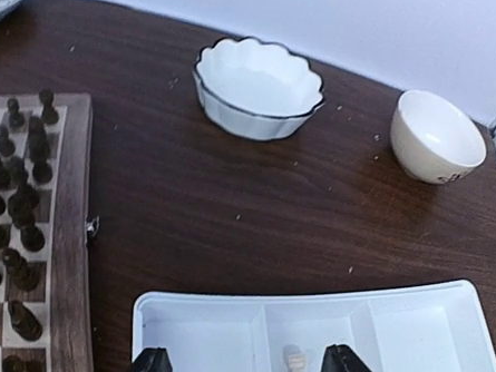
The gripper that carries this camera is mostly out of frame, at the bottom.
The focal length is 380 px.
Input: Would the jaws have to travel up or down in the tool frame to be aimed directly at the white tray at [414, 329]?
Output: down
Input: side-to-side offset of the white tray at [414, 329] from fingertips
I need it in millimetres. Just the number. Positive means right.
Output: +144
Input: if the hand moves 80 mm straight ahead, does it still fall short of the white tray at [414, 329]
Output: yes
